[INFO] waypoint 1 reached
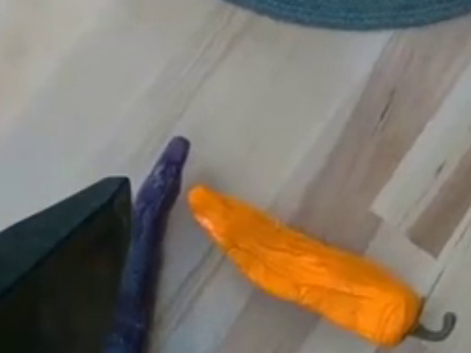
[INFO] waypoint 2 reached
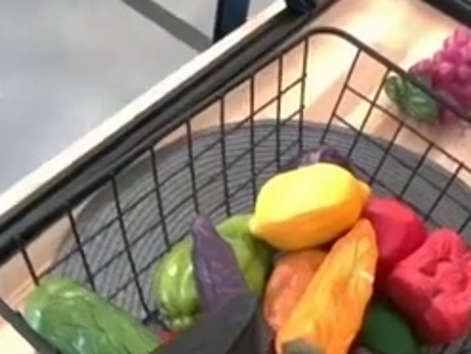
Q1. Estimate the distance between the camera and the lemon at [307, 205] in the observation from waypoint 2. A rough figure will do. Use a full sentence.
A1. Looking through the camera, the lemon at [307, 205] in the observation from waypoint 2 is about 0.38 m away.

